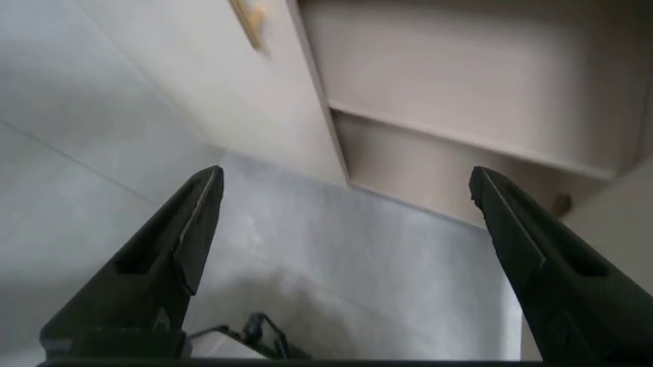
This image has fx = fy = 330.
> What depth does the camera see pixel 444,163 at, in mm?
Approximately 734 mm
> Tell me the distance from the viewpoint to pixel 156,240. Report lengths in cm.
Approximately 8.9 cm
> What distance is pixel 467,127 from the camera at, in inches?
Approximately 18.3 in
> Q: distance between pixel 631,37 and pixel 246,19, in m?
Approximately 0.511 m
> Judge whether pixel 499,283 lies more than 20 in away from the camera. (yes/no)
Yes
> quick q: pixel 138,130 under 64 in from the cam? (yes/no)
Yes
